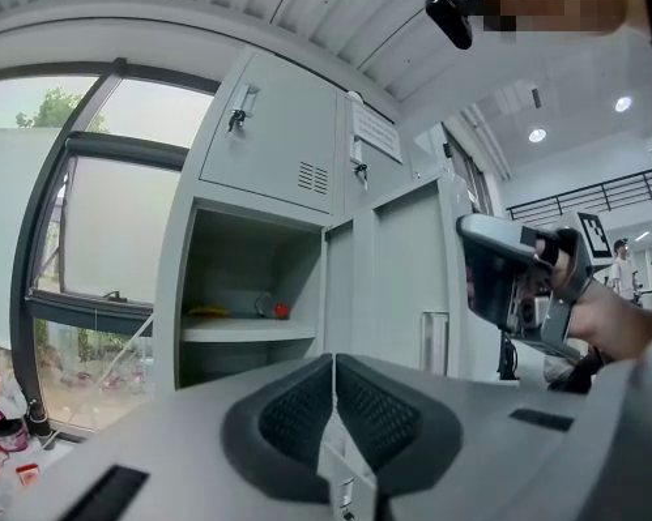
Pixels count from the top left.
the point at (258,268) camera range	68.4 centimetres
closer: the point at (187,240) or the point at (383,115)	The point at (187,240)
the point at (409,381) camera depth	7.3 centimetres
